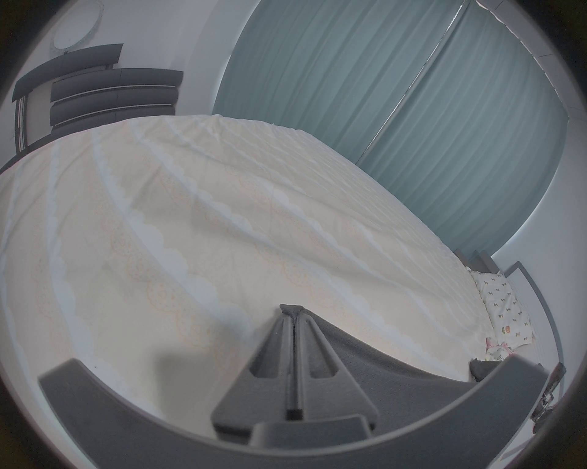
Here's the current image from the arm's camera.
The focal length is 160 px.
Q1. Check whether the distance from the camera to point [210, 324] is below 17 cm. Answer in JSON.
A1. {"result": true}

Q2. Length of the straight line joining point [365, 139] and point [190, 146], in centimetres? Answer in JSON.
A2. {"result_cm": 128}

Q3. Compare point [199, 335] with point [368, 209]: which one is closer to the camera? Answer in JSON.
A3. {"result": "point [199, 335]"}

